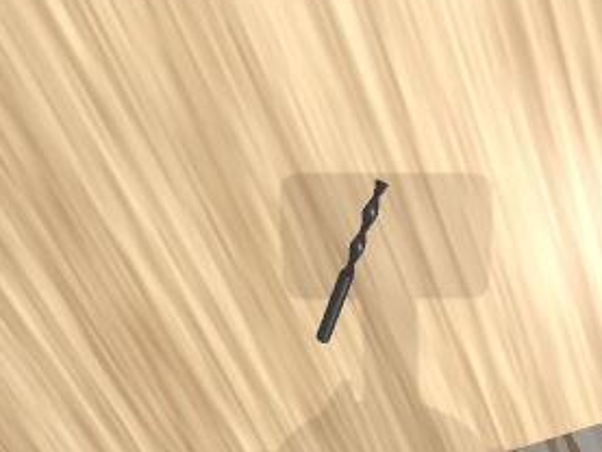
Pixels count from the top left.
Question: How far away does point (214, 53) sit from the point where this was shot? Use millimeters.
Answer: 197

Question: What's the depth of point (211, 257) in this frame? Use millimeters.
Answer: 223

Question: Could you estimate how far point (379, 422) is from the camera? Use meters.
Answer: 0.244

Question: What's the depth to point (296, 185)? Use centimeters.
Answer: 21.1

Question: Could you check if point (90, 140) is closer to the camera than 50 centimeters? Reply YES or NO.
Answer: YES.

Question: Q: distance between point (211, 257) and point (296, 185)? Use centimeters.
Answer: 3.9

